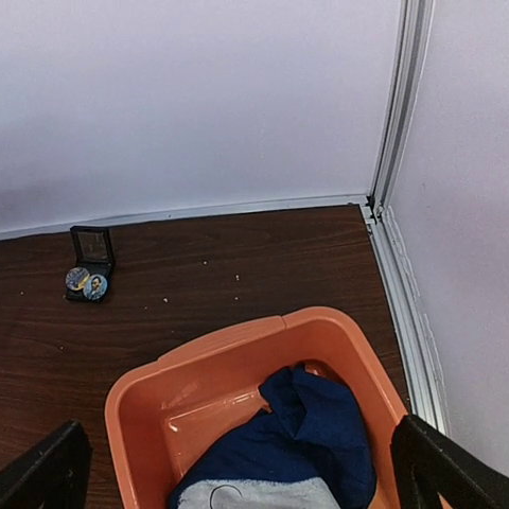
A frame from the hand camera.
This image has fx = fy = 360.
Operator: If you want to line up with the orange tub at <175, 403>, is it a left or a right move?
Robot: left
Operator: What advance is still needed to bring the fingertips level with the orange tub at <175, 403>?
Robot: 0.233 m
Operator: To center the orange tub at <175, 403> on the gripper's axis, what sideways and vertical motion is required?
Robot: left 0.076 m, then down 0.240 m
